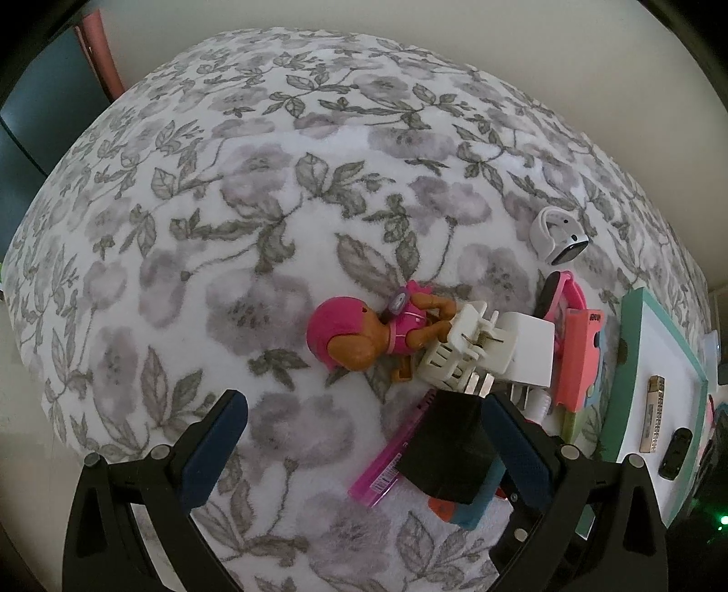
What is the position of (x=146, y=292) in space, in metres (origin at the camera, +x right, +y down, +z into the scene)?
(-0.158, -0.015, 0.159)

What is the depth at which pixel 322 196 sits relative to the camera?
18.6 centimetres

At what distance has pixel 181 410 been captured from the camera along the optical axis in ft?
0.466

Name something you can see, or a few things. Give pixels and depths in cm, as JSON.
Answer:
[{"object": "pink strip", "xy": [387, 460], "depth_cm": 13.6}, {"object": "pink-helmeted toy dog", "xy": [346, 337], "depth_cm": 12.8}, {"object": "black block", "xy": [446, 446], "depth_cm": 11.7}, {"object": "floral blanket", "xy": [228, 228], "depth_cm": 17.6}]

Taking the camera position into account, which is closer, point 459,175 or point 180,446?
point 180,446

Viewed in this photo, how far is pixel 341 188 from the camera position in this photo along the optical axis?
0.621 feet

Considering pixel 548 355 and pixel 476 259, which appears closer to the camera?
pixel 548 355

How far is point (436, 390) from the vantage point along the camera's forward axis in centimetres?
15.1

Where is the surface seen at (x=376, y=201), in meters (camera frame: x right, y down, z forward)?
(0.009, -0.079, 0.189)

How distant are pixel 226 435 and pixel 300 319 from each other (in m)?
0.089

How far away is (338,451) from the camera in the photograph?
0.475ft

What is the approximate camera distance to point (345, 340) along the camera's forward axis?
0.128 meters

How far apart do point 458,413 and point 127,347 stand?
0.715ft

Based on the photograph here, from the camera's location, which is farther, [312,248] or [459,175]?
[459,175]

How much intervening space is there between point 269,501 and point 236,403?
0.086 metres

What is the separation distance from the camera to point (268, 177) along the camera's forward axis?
7.43 inches

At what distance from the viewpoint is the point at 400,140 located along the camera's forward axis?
0.658ft

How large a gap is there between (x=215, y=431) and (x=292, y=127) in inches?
9.76
